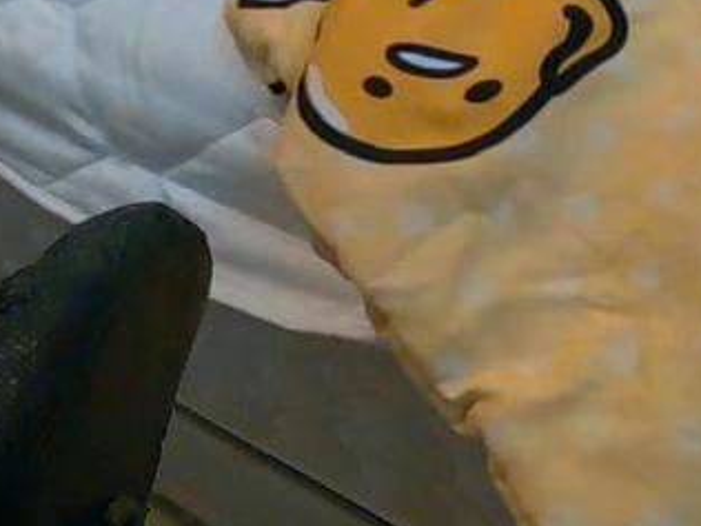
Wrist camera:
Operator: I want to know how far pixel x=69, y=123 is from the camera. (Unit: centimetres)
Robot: The depth is 49.0 centimetres.
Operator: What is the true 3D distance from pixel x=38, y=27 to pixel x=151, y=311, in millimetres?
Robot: ~450 millimetres
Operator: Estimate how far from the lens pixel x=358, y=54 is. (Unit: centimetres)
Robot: It's about 31.2 centimetres away.
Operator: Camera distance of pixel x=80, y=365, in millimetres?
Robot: It's roughly 73 millimetres from the lens.
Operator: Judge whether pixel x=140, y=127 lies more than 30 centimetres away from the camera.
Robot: Yes.
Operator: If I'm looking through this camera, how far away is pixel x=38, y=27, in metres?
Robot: Maybe 0.493 metres.
